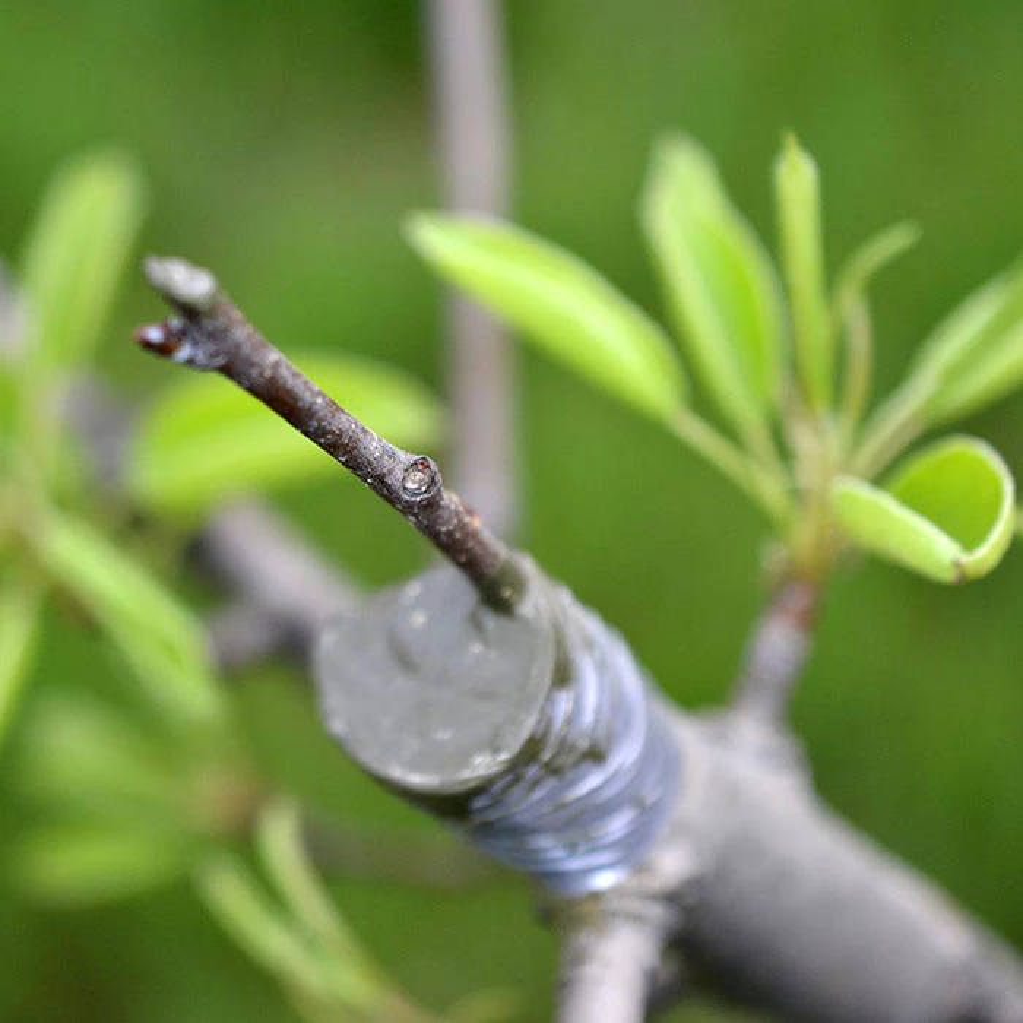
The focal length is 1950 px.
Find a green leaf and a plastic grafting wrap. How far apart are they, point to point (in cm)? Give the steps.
Green leaf: at (256, 440), depth ≈ 30.5 cm
Plastic grafting wrap: at (507, 724), depth ≈ 19.9 cm
Gap across the image ≈ 5.1 cm
Depth gap = 30.5 − 19.9 = 10.6 cm
Distance = √(gap across the image² + depth gap²) = √(5.1² + 10.6²) = 11.8 cm
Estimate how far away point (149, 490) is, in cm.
31.4
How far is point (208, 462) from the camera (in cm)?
30.8
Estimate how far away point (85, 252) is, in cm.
30.9
